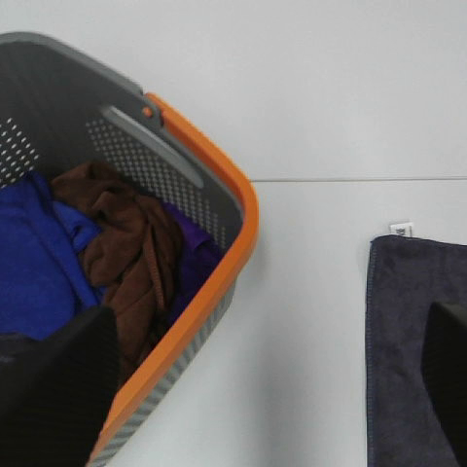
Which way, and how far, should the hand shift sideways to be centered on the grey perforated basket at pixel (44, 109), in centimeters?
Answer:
19.8 centimetres to the left
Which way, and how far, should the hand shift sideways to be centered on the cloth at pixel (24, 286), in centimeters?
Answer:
20.6 centimetres to the left
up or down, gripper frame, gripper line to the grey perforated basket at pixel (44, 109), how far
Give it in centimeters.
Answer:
0.5 centimetres up
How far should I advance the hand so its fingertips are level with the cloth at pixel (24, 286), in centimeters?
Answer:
26.5 centimetres
